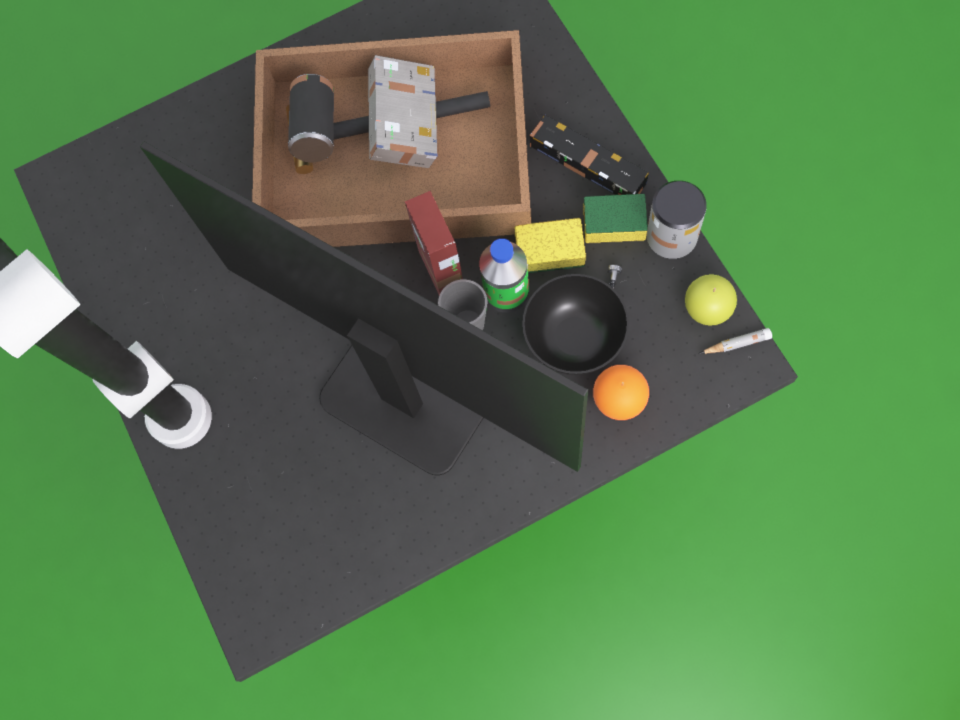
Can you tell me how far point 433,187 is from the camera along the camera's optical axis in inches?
65.63

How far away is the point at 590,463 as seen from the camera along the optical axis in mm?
1522

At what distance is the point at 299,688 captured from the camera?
217.8cm

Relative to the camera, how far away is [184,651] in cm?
221.5

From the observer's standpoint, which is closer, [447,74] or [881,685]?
[447,74]

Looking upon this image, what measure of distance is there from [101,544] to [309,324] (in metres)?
0.970

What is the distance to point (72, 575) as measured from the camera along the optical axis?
227.8 centimetres

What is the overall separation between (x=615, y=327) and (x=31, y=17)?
1.916 meters

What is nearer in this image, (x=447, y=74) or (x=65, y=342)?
(x=65, y=342)

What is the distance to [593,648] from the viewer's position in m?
2.165

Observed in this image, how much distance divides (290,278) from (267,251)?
65 millimetres

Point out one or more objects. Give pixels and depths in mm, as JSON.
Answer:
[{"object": "can", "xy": [676, 219], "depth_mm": 1508}]

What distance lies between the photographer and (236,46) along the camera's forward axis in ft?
8.713

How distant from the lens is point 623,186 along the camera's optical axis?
161.1cm

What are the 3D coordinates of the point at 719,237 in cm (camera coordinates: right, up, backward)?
(52.4, 26.8, -241.9)

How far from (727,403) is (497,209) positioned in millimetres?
422

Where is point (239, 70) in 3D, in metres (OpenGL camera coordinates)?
(-0.383, 0.461, -1.758)

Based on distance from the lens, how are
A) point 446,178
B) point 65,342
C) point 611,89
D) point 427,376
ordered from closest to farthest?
point 65,342 → point 427,376 → point 446,178 → point 611,89
